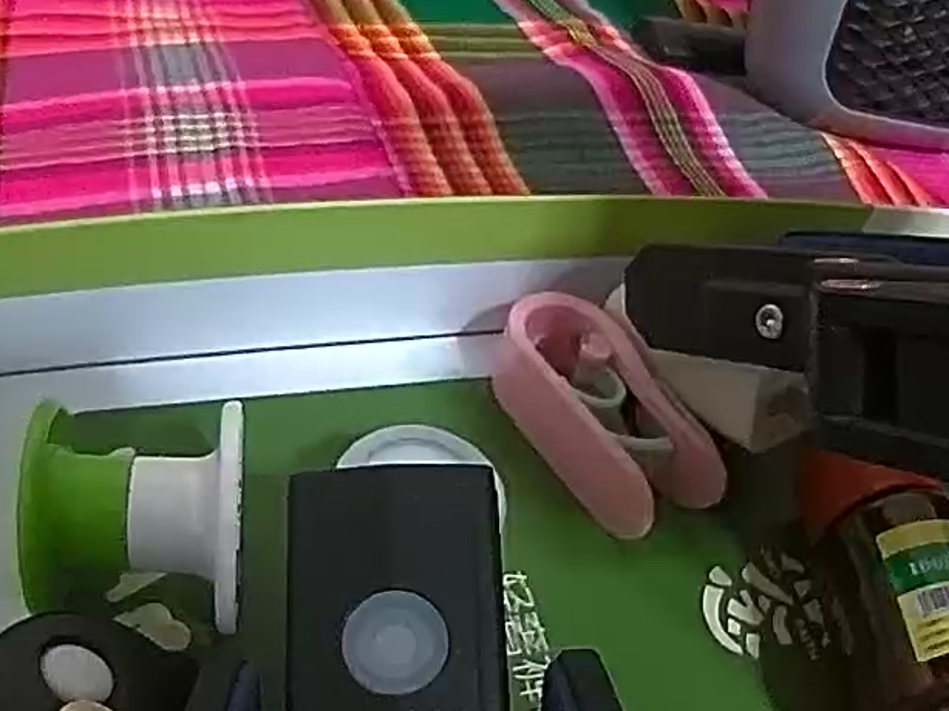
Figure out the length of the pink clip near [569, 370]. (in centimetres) Maybe 4.4 centimetres.
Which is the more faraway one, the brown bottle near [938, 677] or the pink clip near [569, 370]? I'd go with the pink clip.
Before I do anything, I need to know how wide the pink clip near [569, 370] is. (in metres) roughly 0.026 metres
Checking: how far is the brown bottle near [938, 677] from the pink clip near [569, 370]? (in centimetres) ~8.8 centimetres
